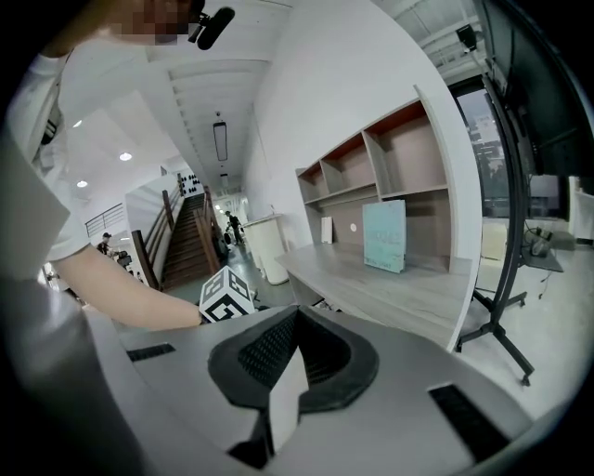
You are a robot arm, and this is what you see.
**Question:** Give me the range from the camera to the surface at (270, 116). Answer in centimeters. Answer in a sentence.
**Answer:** Looking through the camera, the surface at (270, 116) is about 134.6 centimeters away.

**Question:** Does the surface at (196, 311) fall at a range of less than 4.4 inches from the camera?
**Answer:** nope

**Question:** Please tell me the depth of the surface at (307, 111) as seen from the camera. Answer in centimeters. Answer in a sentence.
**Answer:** The distance from the camera to the surface at (307, 111) is 83.3 centimeters.

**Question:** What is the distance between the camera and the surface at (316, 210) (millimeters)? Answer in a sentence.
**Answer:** Seen from the camera, the surface at (316, 210) lies at a depth of 1094 millimeters.

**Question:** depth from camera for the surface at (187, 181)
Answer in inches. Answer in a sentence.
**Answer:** From the lens, the surface at (187, 181) is about 223.0 inches away.

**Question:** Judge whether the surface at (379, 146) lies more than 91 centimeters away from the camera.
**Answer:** nope

